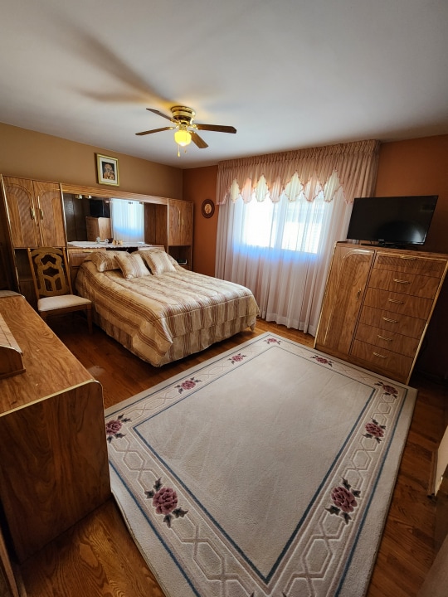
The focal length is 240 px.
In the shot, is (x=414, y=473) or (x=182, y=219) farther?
(x=182, y=219)

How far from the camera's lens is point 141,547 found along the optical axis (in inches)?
43.0

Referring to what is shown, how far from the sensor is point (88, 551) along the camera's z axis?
107 centimetres

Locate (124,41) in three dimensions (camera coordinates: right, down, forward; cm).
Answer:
(-57, -147, 140)

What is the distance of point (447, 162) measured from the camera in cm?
231

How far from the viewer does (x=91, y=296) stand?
3.11 meters

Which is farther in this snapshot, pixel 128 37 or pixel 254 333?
pixel 254 333

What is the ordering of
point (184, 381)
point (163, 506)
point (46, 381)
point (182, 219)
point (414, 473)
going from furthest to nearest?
point (182, 219) → point (184, 381) → point (414, 473) → point (163, 506) → point (46, 381)

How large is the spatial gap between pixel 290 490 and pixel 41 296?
128 inches

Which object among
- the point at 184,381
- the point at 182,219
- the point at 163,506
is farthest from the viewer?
the point at 182,219

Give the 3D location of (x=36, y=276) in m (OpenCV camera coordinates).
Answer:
(-2.26, -0.26, 2.92)

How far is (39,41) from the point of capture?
4.68 ft

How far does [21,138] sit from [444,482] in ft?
16.4

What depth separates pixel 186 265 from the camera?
16.3 ft

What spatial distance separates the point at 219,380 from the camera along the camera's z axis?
231 cm

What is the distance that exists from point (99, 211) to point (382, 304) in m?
3.86

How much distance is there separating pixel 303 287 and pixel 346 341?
3.21 ft

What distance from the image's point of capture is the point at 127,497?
128cm

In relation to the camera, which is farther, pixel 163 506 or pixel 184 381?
pixel 184 381

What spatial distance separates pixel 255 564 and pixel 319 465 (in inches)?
26.4

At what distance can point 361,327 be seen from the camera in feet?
8.59

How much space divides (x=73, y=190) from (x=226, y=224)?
2271 mm

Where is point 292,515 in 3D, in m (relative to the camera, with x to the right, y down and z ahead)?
(0.35, 1.12, 1.26)
